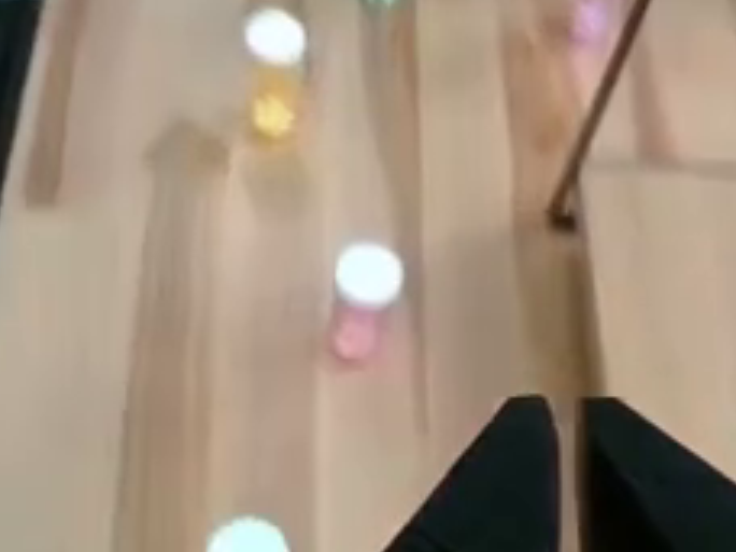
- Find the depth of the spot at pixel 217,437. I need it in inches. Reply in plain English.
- 16.9 in.
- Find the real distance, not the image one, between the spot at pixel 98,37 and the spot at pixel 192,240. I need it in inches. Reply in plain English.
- That's roughly 5.0 in.
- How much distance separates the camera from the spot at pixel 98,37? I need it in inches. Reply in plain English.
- The depth is 20.8 in.
